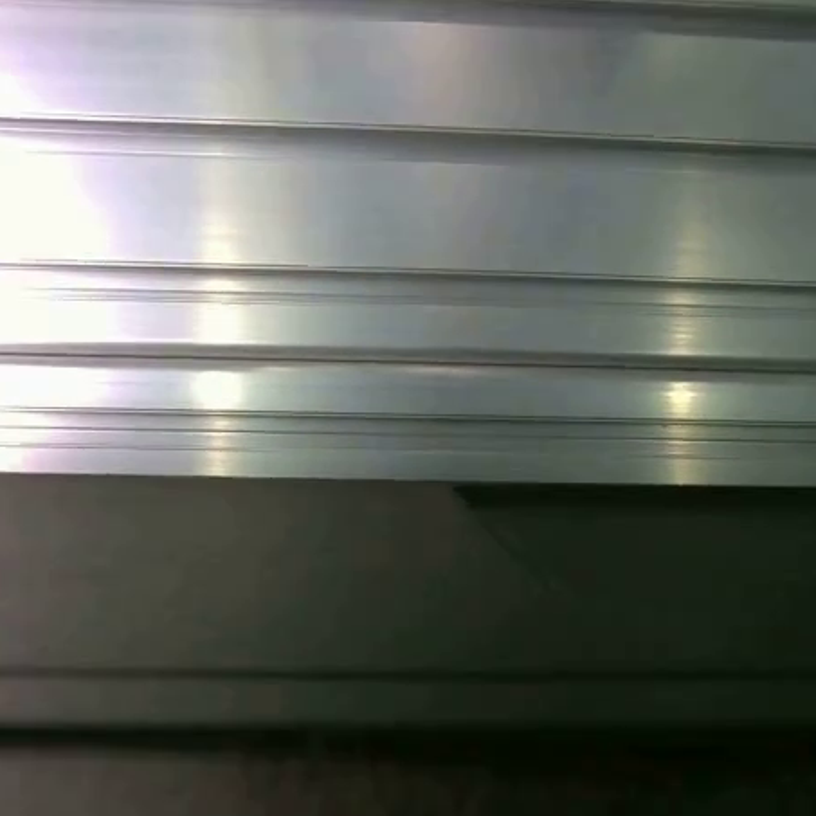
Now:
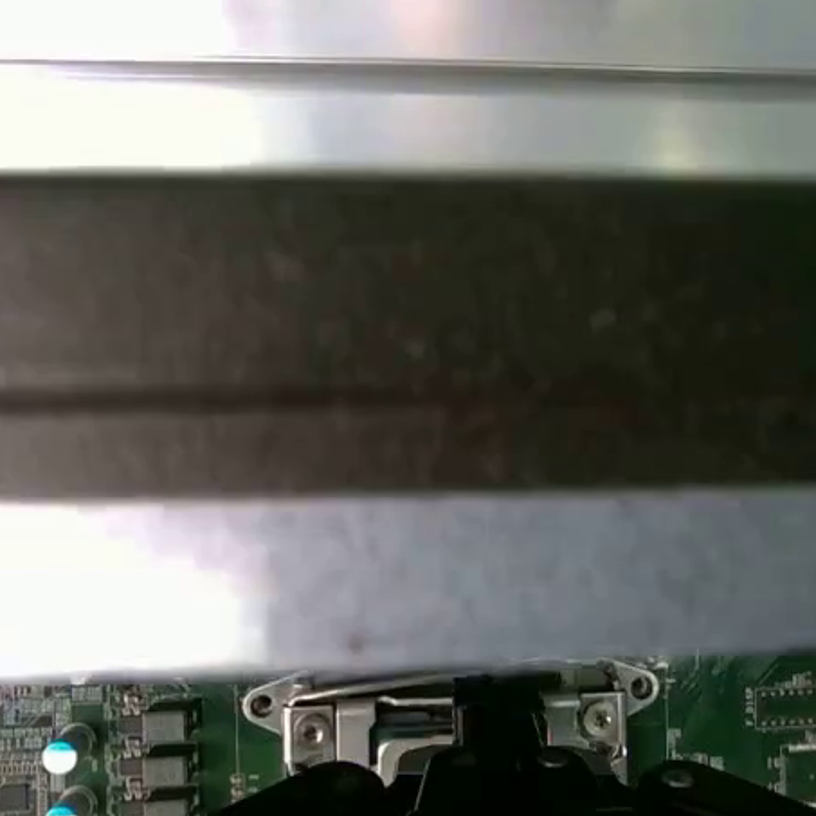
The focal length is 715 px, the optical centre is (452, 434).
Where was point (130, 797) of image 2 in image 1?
out of view
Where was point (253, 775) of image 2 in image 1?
out of view
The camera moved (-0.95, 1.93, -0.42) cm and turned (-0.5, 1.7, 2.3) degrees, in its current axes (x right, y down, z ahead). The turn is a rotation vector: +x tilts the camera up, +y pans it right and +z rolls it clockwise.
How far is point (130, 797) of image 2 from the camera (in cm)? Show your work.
In image 1: out of view, so can't triangulate
Estimated depth ≈ 17.0 cm
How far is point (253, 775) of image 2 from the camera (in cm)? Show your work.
In image 1: out of view, so can't triangulate
Estimated depth ≈ 17.2 cm
